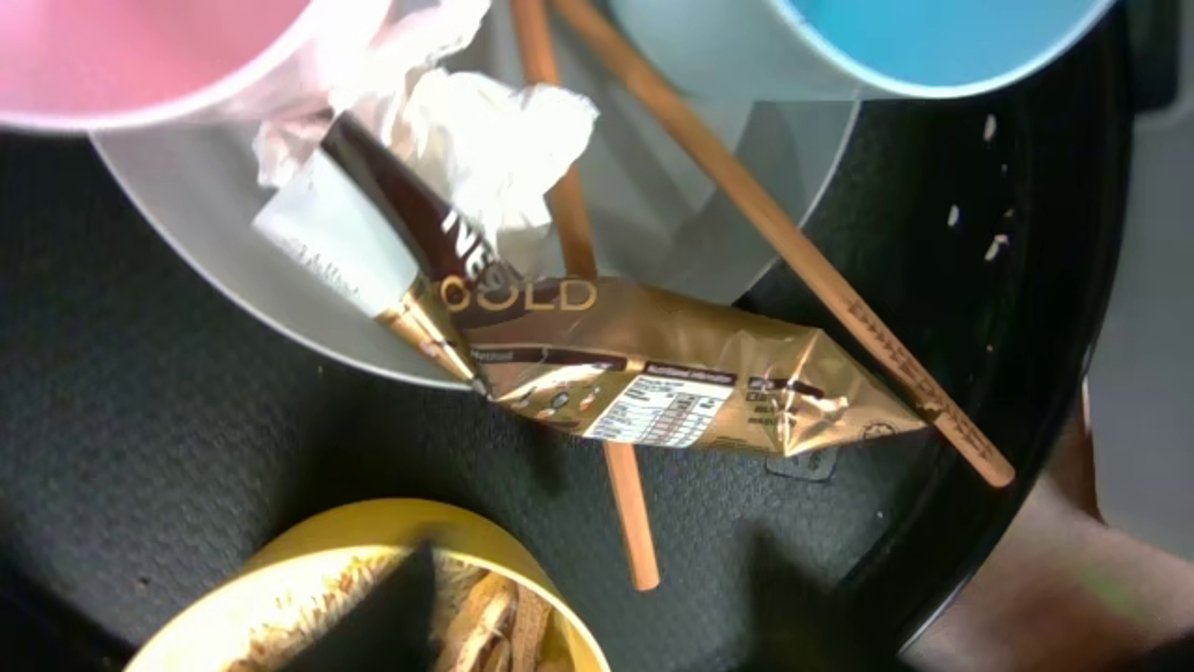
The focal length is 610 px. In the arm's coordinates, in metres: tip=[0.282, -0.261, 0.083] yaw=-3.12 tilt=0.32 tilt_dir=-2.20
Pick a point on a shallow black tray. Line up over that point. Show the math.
Shallow black tray: pixel (189, 432)
Spot straight below the gripper: (536, 390)
Gap right in the picture ≈ -0.095 m
Gap up in the picture ≈ -0.007 m
Picture right, in the arm's axes = (cos(yaw), sin(yaw)) = (cos(-3.12), sin(-3.12)) = (-1.000, -0.022)
Picture up, in the arm's axes = (-sin(yaw), cos(yaw)) = (0.022, -1.000)
Move = gap right · picture right + gap up · picture up = -0.095 · (-1.000, -0.022) + (-0.007) · (0.022, -1.000) = (0.095, 0.009) m
Target = tip + move = (0.282, -0.261) + (0.095, 0.009) = (0.377, -0.252) m
Length of the move = √(0.095² + 0.009²) = 0.095 m
Lined up to begin with (within 0.02 m)? 0.095 ≥ 0.02, so no
